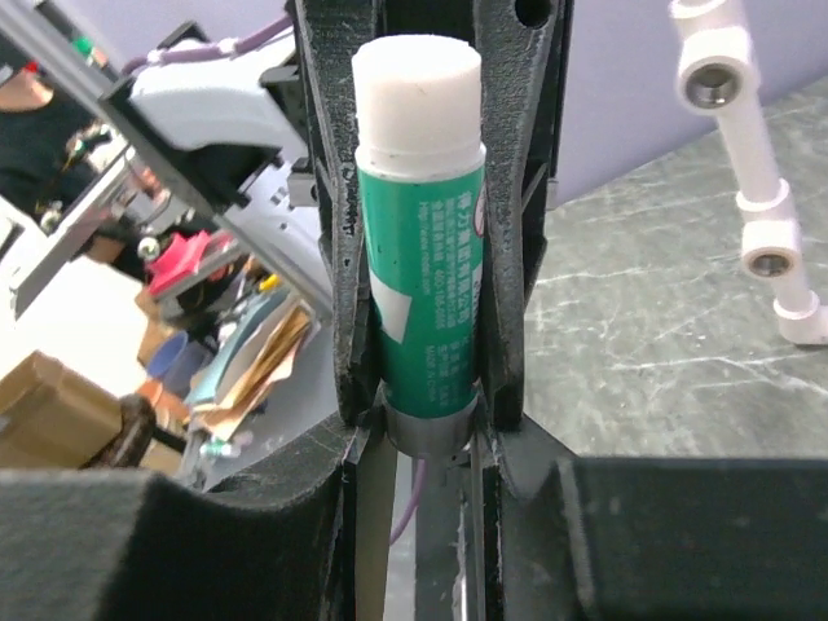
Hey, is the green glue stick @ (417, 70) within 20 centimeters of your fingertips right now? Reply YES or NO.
YES.
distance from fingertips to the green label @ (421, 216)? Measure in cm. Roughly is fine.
Around 8 centimeters.
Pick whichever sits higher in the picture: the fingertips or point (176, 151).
Point (176, 151).
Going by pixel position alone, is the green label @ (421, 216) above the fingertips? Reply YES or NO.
YES.
